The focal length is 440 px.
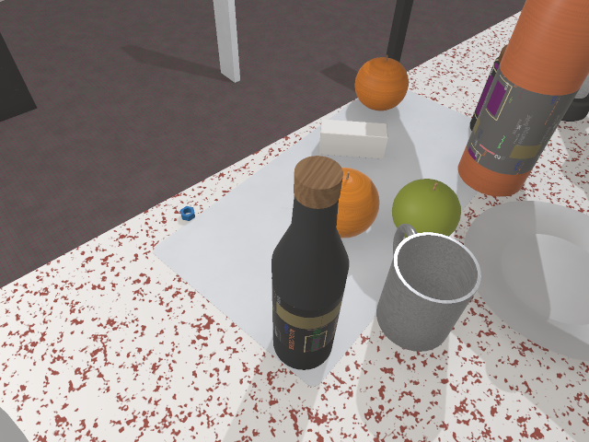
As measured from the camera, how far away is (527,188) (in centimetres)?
59.9

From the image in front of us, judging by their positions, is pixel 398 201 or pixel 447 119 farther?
pixel 447 119

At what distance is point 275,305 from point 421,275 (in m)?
0.183

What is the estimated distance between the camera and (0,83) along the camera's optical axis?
174.9 cm

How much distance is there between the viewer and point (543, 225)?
0.545m

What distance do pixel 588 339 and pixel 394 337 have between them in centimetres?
19.6

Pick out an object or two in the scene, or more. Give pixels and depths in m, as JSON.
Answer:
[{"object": "mug", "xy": [432, 277], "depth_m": 0.463}, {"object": "block", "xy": [352, 138], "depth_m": 0.605}, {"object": "bottle", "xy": [309, 268], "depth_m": 0.309}]

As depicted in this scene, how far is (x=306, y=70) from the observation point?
7.100 ft

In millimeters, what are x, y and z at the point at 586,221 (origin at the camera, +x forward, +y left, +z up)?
(543, -360, -1)

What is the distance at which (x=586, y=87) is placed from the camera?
668 mm

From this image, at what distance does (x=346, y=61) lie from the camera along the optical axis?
2.231 metres

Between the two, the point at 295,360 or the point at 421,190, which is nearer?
the point at 295,360

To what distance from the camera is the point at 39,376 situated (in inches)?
16.33

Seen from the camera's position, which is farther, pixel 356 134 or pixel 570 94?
pixel 356 134

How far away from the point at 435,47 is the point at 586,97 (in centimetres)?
184.2

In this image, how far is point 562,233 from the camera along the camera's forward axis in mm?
539

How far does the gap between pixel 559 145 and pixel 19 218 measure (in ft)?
5.167

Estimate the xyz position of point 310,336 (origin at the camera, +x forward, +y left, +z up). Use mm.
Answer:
(372, -14, -97)
